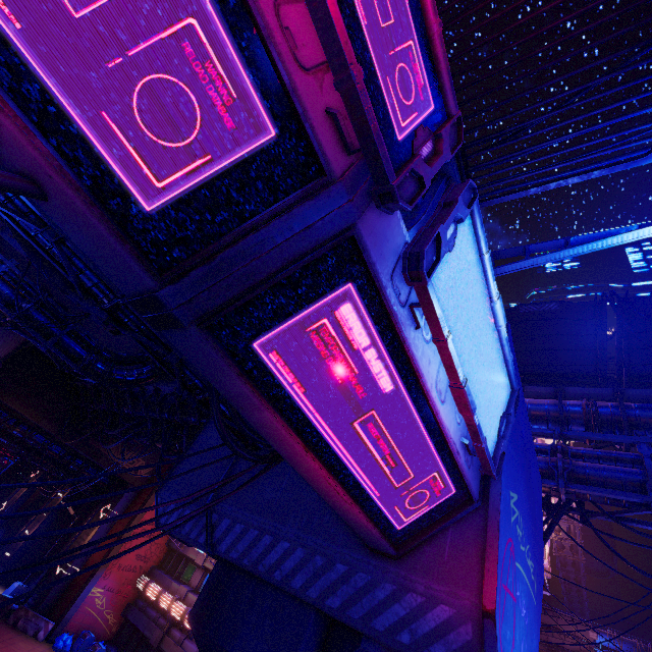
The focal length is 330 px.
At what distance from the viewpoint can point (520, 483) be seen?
672 centimetres

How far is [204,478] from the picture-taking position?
10117mm

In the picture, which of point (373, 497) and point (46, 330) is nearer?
point (373, 497)

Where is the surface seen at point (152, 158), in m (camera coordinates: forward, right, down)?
(2.01, -1.07, -1.03)

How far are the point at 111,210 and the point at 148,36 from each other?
3.20ft

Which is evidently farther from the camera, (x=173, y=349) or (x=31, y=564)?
(x=173, y=349)

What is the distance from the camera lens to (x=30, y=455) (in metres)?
24.6

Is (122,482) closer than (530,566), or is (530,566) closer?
(530,566)

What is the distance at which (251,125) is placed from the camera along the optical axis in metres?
2.10

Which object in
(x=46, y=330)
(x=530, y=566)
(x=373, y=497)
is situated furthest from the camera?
(x=46, y=330)

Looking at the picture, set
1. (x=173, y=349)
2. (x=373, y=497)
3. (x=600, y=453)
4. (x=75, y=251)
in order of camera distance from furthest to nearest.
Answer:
(x=600, y=453)
(x=173, y=349)
(x=75, y=251)
(x=373, y=497)

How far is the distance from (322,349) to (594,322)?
45.8ft

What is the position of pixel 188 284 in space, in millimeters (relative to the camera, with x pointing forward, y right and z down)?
(2312, -972, -293)

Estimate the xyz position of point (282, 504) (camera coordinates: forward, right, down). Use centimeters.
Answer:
(650, -86, 357)

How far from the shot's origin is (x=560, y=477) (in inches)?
480

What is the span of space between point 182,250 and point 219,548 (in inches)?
290

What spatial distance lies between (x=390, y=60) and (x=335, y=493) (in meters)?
4.24

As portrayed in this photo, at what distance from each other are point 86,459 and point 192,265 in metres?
33.1

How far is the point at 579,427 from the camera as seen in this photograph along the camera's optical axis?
531 inches

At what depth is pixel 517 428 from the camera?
7035mm

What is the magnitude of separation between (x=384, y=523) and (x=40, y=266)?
40.6ft

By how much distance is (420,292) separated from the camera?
9.48ft

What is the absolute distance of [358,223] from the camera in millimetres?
2535
